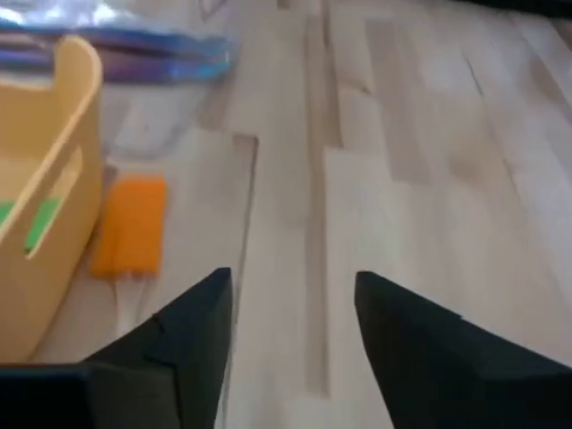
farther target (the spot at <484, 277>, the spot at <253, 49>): spot at <253, 49>
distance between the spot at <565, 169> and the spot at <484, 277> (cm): 15.0
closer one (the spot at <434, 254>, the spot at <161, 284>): spot at <161, 284>
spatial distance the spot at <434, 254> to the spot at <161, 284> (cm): 16.2
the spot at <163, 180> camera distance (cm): 22.8
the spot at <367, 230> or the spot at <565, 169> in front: spot at <367, 230>
